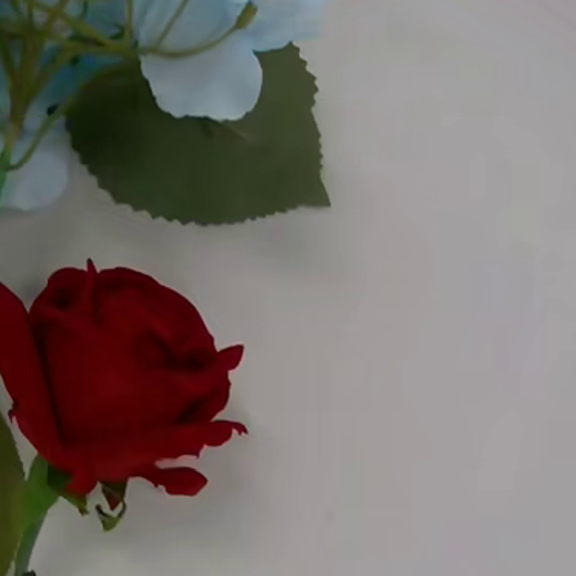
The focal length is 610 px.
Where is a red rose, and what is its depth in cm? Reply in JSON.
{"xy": [94, 377], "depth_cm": 16.2}
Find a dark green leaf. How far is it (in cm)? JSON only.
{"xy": [119, 131], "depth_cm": 22.5}
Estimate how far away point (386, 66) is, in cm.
23.0
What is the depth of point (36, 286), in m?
0.227
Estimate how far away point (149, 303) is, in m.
0.186
